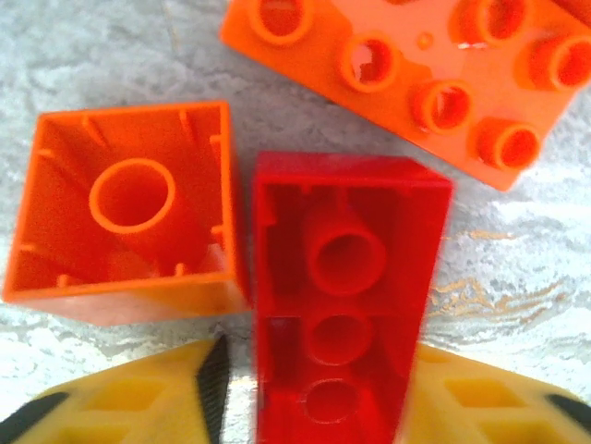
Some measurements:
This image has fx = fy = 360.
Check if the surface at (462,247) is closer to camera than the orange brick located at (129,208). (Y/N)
N
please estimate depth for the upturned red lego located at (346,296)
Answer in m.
0.066 meters
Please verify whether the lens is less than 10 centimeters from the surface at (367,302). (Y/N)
Y
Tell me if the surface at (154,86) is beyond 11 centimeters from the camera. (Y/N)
N
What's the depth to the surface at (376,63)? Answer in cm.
6.3 centimeters
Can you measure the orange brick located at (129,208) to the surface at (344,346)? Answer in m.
0.047 meters
